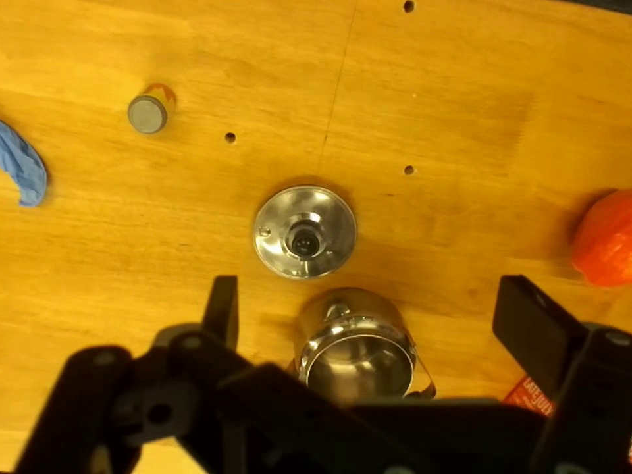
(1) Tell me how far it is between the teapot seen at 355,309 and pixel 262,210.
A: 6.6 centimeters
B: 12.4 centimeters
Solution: B
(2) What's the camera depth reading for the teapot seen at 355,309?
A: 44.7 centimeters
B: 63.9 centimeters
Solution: A
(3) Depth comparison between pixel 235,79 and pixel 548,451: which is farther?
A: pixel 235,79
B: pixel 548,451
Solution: A
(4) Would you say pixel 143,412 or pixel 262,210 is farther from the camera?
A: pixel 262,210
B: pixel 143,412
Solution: A
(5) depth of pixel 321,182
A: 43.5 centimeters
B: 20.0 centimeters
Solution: A
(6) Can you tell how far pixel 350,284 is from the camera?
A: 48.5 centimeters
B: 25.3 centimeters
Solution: A
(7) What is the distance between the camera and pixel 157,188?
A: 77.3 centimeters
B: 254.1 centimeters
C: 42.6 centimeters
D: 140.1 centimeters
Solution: C
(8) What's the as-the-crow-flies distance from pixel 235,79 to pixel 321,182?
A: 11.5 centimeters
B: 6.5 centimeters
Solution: A
